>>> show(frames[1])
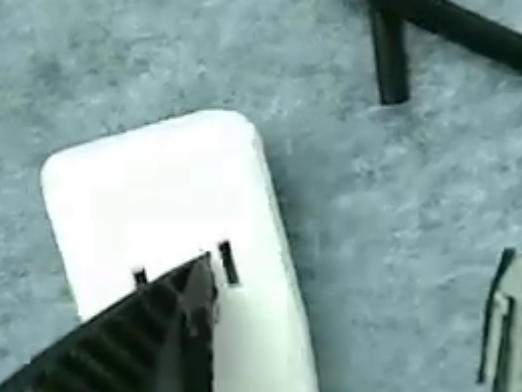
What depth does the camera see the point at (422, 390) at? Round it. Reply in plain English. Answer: 13 cm, roughly.
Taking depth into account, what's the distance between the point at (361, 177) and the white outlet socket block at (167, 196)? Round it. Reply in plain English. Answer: It's about 3 cm.
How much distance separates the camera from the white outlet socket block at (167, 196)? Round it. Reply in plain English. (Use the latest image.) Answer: The white outlet socket block at (167, 196) sits about 12 cm away.
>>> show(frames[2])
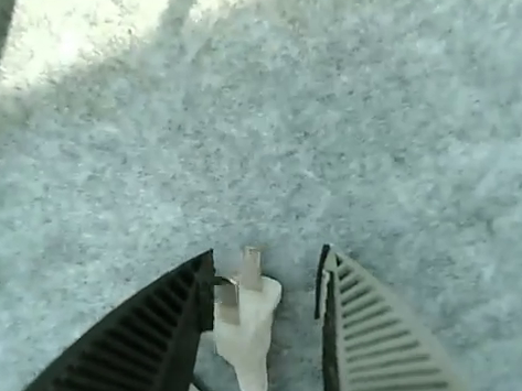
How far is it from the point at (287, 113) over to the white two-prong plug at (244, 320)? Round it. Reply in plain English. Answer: About 6 cm apart.
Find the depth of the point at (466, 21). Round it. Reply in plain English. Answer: I'd estimate 11 cm.
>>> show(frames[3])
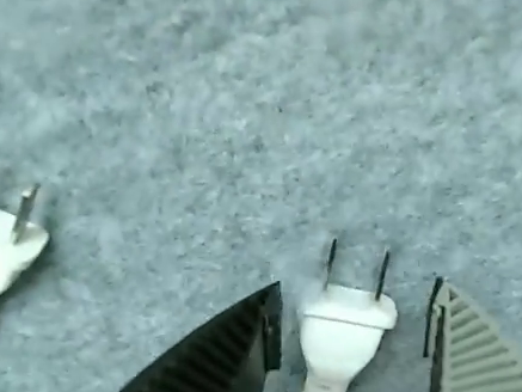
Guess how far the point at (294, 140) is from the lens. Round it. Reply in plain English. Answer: It's roughly 12 cm from the lens.
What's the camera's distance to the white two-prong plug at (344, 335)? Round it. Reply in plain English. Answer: Depth: 13 cm.
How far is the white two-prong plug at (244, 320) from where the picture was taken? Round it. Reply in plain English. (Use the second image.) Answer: Roughly 14 cm.
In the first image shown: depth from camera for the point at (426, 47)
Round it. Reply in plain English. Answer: Roughly 12 cm from the viewpoint.
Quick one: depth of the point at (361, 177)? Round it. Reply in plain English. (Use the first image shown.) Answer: Estimated at 13 cm.
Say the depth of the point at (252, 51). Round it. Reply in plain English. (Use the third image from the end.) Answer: I'd estimate 12 cm.
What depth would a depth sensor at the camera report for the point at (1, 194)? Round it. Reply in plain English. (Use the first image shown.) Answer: I'd say 13 cm.
